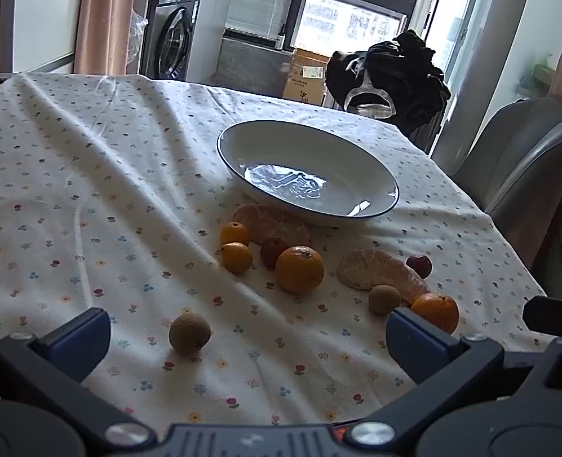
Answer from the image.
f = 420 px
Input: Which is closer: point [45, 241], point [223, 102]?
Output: Pretty sure it's point [45, 241].
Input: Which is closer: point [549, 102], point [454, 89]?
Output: Pretty sure it's point [549, 102].
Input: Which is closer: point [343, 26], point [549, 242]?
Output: Pretty sure it's point [549, 242].
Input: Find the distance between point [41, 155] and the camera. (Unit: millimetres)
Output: About 400 mm.
